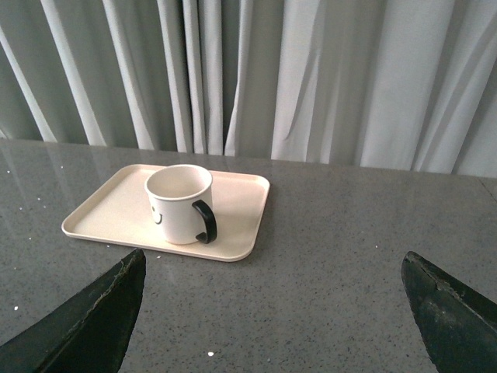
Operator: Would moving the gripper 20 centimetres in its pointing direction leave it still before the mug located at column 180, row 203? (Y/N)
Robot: Y.
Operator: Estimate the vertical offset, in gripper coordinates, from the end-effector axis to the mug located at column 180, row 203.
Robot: Down 14.7 centimetres.
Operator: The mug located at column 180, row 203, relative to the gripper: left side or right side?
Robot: Left.
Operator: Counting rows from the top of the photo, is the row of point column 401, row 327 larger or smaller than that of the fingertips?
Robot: Larger.
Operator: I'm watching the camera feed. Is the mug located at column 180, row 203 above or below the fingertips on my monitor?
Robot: Above.
